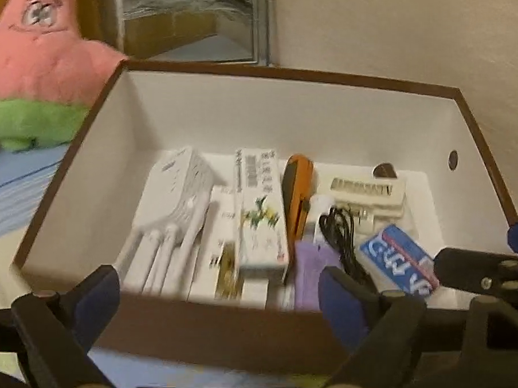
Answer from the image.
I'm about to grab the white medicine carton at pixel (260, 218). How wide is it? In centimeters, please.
3.7

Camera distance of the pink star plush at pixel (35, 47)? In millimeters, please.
406

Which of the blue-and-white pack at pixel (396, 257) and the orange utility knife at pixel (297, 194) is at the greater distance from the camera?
orange utility knife

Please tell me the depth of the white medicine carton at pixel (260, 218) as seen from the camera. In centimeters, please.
32.9

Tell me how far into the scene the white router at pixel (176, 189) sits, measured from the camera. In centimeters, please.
36.7

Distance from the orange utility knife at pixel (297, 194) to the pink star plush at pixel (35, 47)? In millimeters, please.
304

